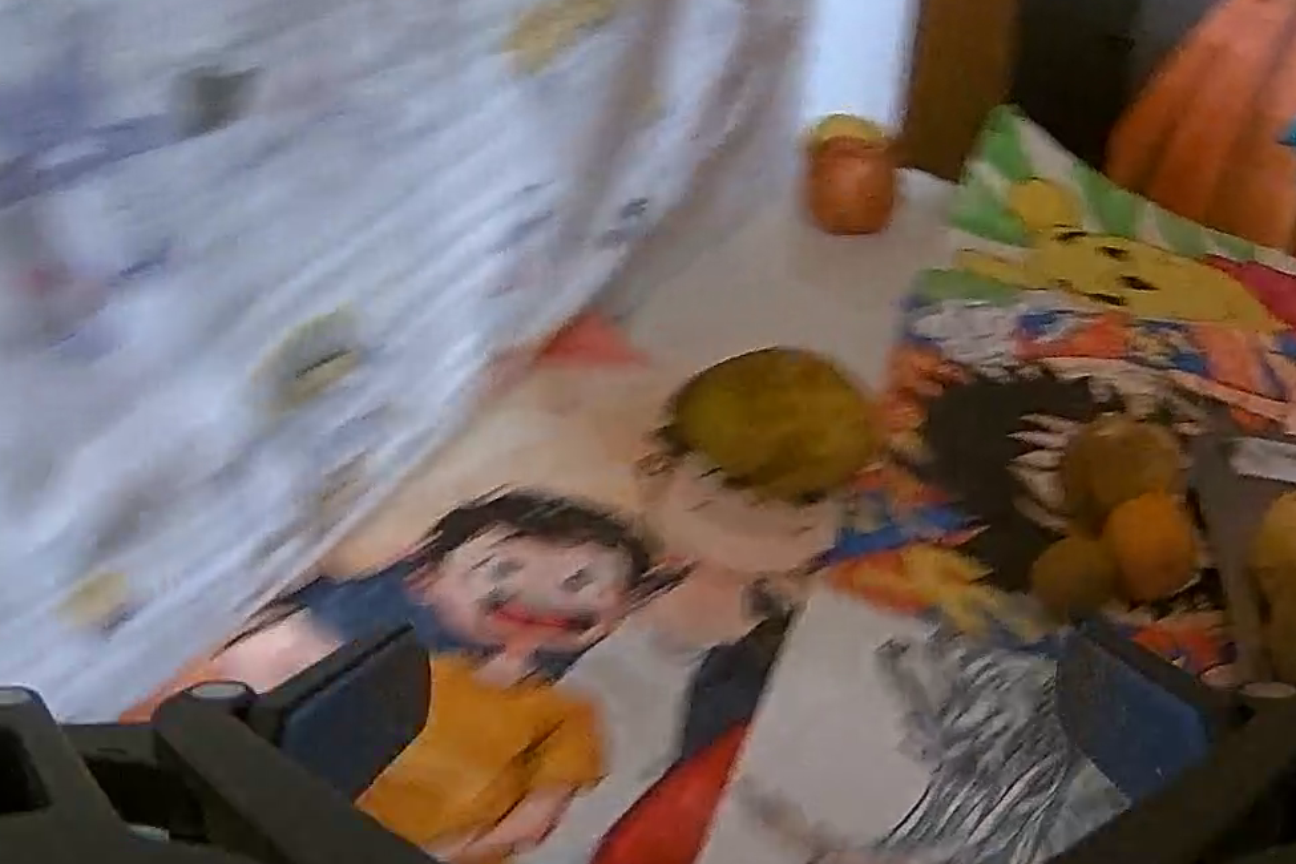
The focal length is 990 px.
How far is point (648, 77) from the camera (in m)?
0.397
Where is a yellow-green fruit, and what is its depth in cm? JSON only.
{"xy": [776, 422], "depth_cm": 33.6}
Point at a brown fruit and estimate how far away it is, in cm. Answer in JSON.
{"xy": [1122, 461], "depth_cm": 33.5}
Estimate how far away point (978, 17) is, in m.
0.645
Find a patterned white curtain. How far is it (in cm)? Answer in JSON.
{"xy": [205, 3], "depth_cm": 16.2}
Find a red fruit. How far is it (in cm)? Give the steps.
Pixel: (852, 189)
Edges: (802, 174), (899, 177)
Apparent size = √((899 - 802)² + (177 - 174)²) = 97 px
Actual size ≈ 6.1 cm
Distance = focal length · actual size / apparent size = 990 · 6.1 / 97 = 62.3 cm
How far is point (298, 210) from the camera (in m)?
0.206
